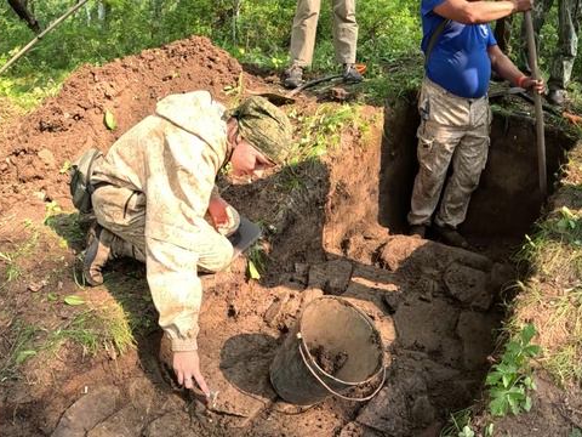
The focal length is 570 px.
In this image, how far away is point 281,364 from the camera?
3157mm

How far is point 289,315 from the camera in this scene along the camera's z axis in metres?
3.89

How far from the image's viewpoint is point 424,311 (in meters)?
4.16

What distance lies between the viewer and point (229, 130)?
288 cm

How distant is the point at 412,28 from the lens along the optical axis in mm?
8076

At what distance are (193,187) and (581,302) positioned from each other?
233 cm

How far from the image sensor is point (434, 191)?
506 centimetres

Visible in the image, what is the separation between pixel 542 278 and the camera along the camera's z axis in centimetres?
353

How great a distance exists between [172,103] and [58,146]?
87.2 inches

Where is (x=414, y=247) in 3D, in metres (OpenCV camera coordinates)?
(1.02, 0.24, 4.76)

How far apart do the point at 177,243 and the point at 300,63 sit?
3.41 metres

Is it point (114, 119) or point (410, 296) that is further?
point (114, 119)

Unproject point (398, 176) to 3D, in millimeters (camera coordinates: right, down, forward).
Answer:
(1055, -411, 5622)

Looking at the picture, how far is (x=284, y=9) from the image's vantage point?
924cm

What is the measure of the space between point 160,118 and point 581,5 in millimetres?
4452

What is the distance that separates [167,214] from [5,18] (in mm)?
11888

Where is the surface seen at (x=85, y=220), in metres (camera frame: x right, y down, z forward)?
(-1.38, 0.01, 3.86)

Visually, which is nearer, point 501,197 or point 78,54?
point 501,197

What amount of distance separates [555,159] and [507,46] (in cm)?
152

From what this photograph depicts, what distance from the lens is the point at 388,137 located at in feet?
17.5

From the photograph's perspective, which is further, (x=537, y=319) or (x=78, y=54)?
(x=78, y=54)

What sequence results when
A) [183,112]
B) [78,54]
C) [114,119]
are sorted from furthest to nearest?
[78,54] → [114,119] → [183,112]

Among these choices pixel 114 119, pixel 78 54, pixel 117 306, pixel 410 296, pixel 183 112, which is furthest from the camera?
pixel 78 54
